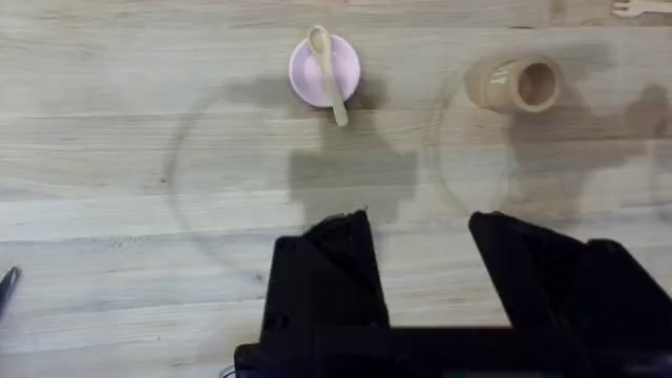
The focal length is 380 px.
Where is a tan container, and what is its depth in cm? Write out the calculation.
Location: (511, 85)
Edge pixels: (513, 59), (513, 111)
Apparent span = 111 - 59 = 52 px
True span ≈ 5.6 cm
Distance from the camera = focal length · true span / apparent span = 380 · 5.6 / 52 = 40.9 cm
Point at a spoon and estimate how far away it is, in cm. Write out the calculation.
Location: (318, 36)
Edge pixels: (315, 27), (347, 123)
Apparent span = √((347 - 315)² + (123 - 27)²) = 101 px
True span ≈ 10.8 cm
Distance from the camera = focal length · true span / apparent span = 380 · 10.8 / 101 = 40.6 cm
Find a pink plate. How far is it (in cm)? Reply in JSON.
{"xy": [307, 80], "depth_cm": 43.0}
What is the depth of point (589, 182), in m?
0.495
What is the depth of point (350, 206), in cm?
46.7
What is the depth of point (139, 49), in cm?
41.0
